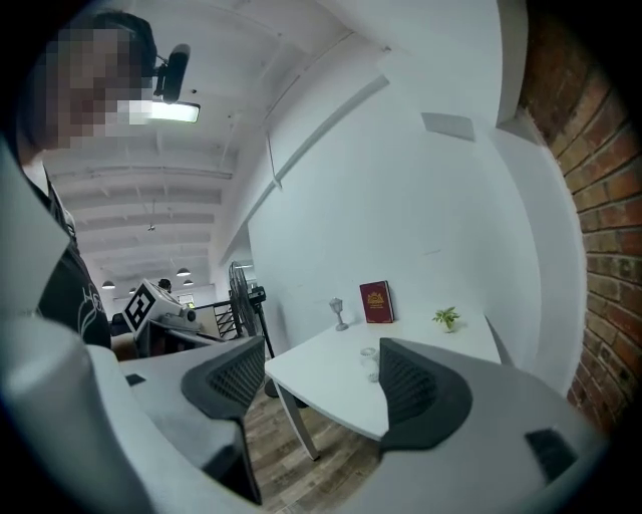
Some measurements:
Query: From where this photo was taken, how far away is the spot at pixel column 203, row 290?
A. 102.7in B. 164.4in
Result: B
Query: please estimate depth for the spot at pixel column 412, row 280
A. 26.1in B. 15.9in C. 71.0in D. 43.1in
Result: A
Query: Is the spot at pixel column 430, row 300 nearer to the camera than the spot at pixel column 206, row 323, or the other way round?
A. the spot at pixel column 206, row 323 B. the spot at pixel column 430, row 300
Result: B
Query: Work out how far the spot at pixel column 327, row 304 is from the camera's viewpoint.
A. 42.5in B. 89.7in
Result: A
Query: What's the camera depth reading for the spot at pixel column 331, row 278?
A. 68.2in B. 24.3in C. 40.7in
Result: C
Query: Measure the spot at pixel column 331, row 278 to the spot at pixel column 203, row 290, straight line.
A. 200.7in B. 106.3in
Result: A
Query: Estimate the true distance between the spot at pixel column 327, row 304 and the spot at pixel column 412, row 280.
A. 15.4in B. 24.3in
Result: B
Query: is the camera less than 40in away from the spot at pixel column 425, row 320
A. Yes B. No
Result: A
